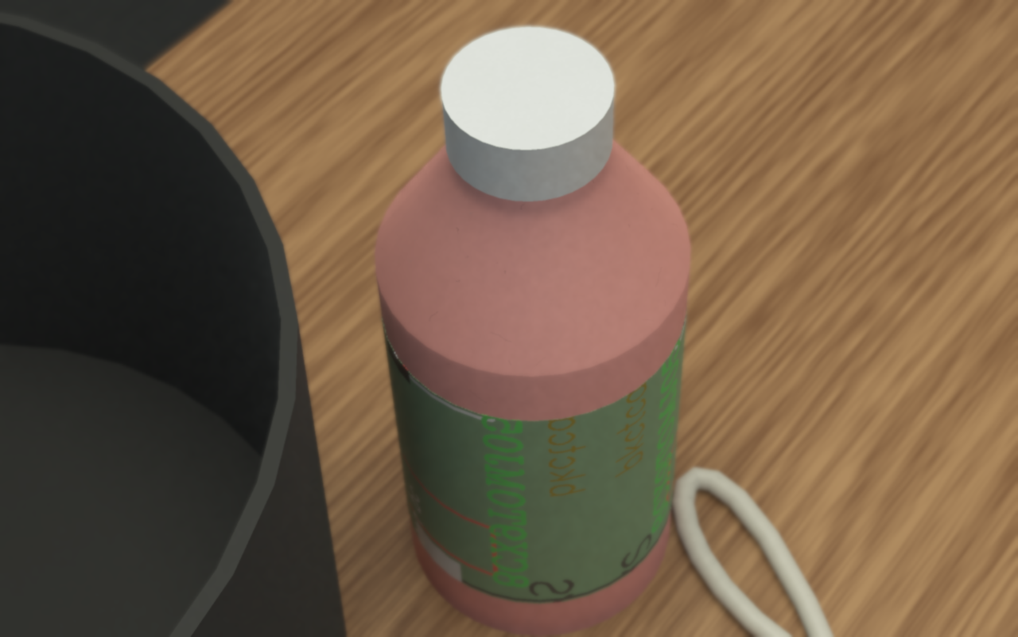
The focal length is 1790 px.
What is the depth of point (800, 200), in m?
0.481
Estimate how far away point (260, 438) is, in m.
0.423
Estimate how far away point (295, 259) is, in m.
0.474
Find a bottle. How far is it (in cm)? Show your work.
Location: (534, 341)
Endpoints: (382, 320), (684, 341)
Size in the image = sqrt((684 - 382)**2 + (341 - 320)**2) = 303 px
Physical size ~ 5.9 cm
Depth = focal length * physical size / size in the image = 1790 * 5.9 / 303 = 34.9 cm
